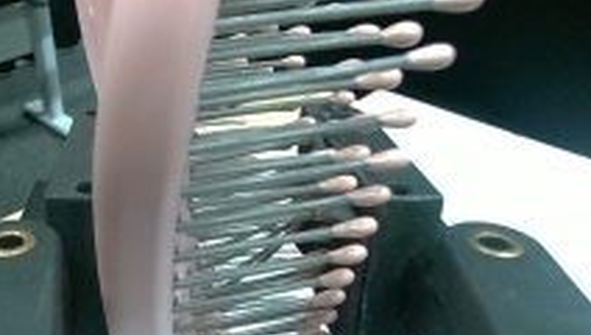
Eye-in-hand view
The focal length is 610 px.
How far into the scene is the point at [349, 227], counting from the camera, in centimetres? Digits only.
8.7
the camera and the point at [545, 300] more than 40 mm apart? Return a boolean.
true
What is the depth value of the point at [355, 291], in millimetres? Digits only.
93
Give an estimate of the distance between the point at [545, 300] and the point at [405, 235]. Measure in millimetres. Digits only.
21
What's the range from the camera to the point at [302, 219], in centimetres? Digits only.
8.8
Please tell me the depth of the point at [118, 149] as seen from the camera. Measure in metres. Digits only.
0.058
